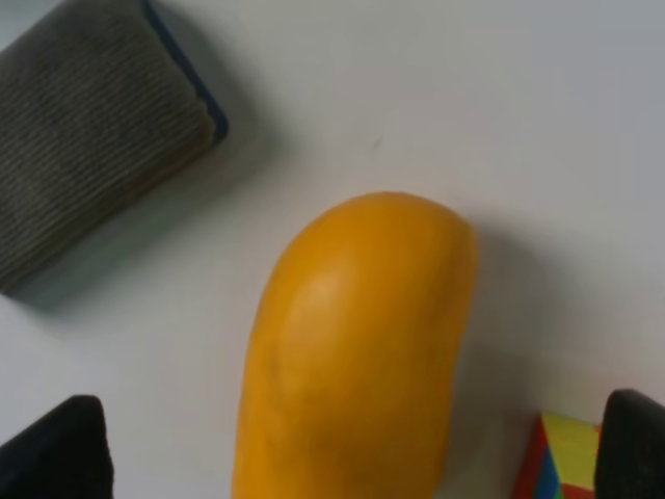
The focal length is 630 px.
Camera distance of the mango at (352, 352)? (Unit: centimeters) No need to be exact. 17 cm
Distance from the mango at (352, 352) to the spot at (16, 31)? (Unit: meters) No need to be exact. 0.16 m
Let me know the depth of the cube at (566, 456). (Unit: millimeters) 202 mm
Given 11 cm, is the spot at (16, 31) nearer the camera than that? no
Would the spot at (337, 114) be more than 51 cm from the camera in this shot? no
